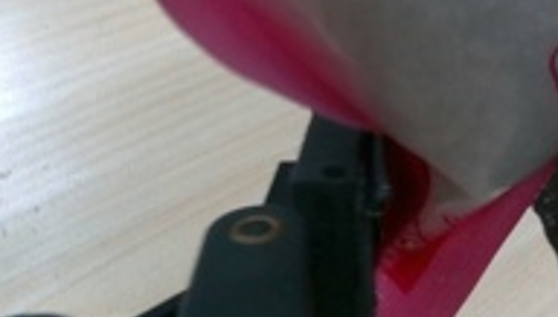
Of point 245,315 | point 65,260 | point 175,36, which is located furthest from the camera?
point 175,36

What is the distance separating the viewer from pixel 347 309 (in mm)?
80

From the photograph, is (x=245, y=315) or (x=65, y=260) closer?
(x=245, y=315)

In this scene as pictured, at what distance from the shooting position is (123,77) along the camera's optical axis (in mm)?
275

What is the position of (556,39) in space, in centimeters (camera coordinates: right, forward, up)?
(3.2, 6.7, 1.4)

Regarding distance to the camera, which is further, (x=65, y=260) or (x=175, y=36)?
(x=175, y=36)

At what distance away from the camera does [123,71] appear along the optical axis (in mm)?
278

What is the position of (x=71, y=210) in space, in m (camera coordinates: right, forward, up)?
(-0.063, 0.219, -0.015)

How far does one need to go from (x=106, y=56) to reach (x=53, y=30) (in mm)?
41

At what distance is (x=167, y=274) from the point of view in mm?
193

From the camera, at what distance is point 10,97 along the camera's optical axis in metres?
0.275

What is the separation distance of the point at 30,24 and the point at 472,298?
248 millimetres

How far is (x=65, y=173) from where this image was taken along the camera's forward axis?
0.233 m

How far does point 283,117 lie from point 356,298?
16.2 centimetres

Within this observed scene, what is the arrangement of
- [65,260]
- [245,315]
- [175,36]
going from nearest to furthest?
[245,315] → [65,260] → [175,36]

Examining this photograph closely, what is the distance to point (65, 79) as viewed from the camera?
27.8 cm

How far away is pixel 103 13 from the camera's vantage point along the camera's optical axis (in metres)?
0.321

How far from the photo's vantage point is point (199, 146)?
233 millimetres

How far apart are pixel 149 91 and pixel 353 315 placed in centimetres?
19.8

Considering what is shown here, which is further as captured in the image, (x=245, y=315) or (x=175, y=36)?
(x=175, y=36)

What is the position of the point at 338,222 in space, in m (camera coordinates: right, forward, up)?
(0.007, 0.077, -0.008)
